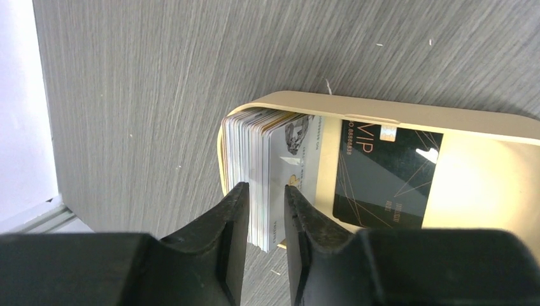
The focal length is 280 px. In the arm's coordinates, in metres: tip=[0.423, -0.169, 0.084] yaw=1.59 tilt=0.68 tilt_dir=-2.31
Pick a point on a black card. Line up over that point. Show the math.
Black card: at (387, 164)
Where the gripper would land: (267, 186)
Offset right in the image ≈ 0.053 m
Offset up in the image ≈ 0.002 m
Image right, in the arm's axes = (cos(yaw), sin(yaw)) = (cos(1.59), sin(1.59)) = (-0.019, 1.000)
Image up, in the arm's axes = (-sin(yaw), cos(yaw)) = (-1.000, -0.019)
Move = offset right · image right + offset up · image up = 0.053 · (-0.019, 1.000) + 0.002 · (-1.000, -0.019) = (-0.003, 0.053) m
Goal = tip + move = (0.423, -0.169) + (-0.003, 0.053) = (0.420, -0.116) m
Distance to move = √((-0.003)² + 0.053²) = 0.053 m
Lined up to begin with (within 0.02 m)? 0.053 ≥ 0.02, so no
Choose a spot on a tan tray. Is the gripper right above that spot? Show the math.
Tan tray: at (484, 194)
Where the gripper would land: (267, 186)
Offset right in the image ≈ 0.106 m
Offset up in the image ≈ -0.005 m
Image right, in the arm's axes = (cos(yaw), sin(yaw)) = (cos(1.59), sin(1.59)) = (-0.019, 1.000)
Image up, in the arm's axes = (-sin(yaw), cos(yaw)) = (-1.000, -0.019)
Move = offset right · image right + offset up · image up = 0.106 · (-0.019, 1.000) + (-0.005) · (-1.000, -0.019) = (0.003, 0.106) m
Goal = tip + move = (0.423, -0.169) + (0.003, 0.106) = (0.426, -0.063) m
Distance to move = √(0.003² + 0.106²) = 0.106 m
Lined up (within 0.02 m)? 0.106 ≥ 0.02, so no
